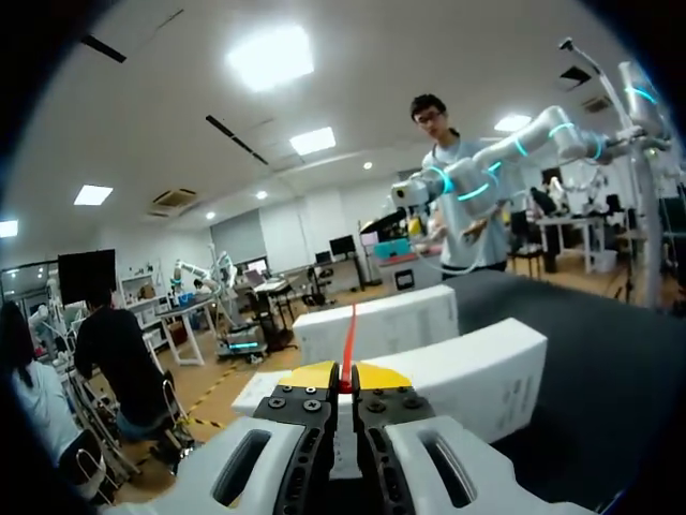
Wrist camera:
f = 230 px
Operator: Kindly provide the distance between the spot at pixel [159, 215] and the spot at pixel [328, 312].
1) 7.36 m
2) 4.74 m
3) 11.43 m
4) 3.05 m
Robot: 2)
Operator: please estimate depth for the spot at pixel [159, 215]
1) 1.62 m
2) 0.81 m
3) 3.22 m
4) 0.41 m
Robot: 3)
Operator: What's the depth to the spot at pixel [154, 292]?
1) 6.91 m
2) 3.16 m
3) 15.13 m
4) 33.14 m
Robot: 2)
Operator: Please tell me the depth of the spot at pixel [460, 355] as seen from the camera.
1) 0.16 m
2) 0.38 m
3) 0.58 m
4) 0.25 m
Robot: 1)
